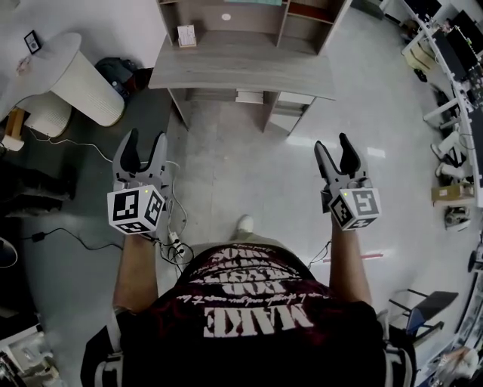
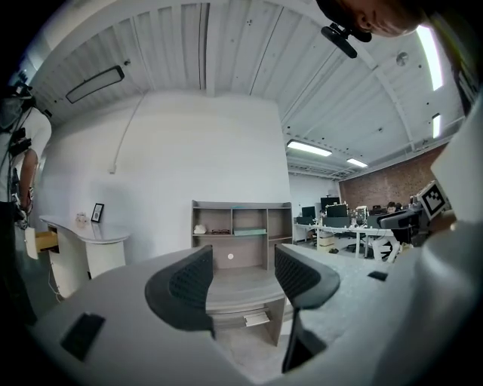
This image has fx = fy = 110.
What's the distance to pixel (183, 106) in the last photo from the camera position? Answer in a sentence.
As far as I can tell, pixel (183, 106) in the last photo is 109.3 cm from the camera.

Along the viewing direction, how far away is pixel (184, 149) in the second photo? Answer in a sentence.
The camera's distance to pixel (184, 149) in the second photo comes out to 101.2 cm.

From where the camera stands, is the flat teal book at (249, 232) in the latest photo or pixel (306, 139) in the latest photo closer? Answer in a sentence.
The nearer to the camera, of the flat teal book at (249, 232) in the latest photo and pixel (306, 139) in the latest photo, is the flat teal book at (249, 232) in the latest photo.

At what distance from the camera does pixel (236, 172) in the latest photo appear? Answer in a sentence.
From where the picture was taken, pixel (236, 172) in the latest photo is about 108.9 cm away.

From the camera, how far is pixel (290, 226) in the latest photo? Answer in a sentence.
Pixel (290, 226) in the latest photo lies at roughly 100.0 cm from the camera.

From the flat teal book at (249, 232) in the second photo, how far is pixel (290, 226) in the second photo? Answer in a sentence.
Measured in 3D, the distance from the flat teal book at (249, 232) in the second photo to pixel (290, 226) in the second photo is 42.5 cm.

